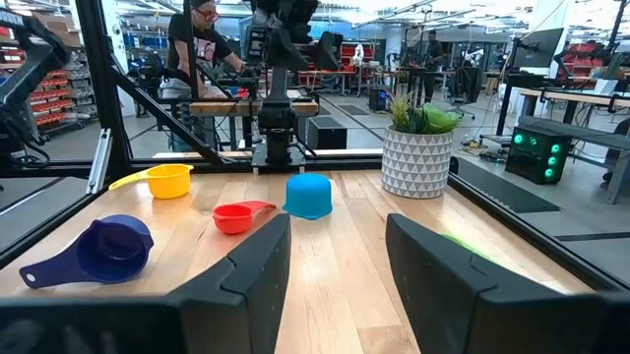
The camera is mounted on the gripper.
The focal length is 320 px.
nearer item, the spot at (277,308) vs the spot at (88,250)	the spot at (277,308)
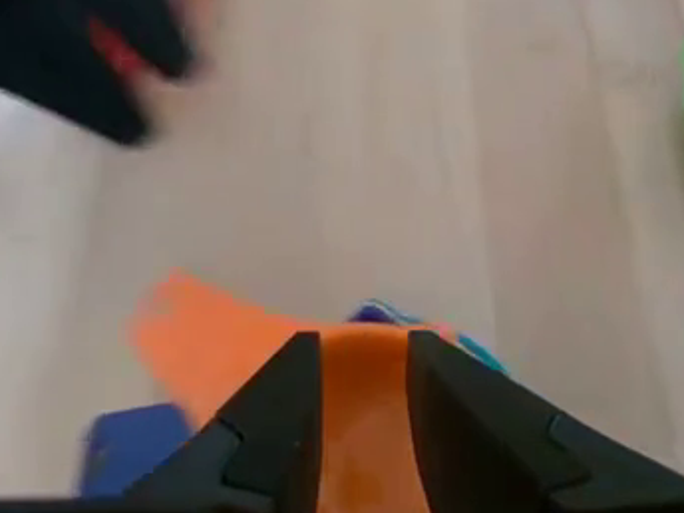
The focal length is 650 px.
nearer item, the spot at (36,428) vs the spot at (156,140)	the spot at (36,428)
